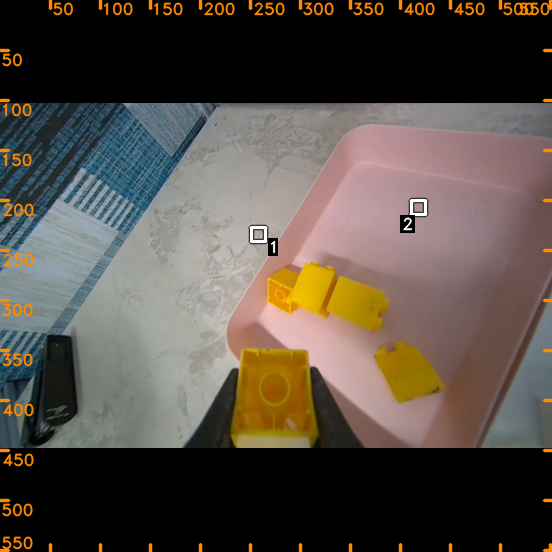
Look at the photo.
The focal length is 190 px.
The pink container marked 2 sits 0.20 metres from the camera.
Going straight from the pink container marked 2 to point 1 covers 0.19 metres.
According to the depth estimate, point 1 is 0.27 metres from the camera.
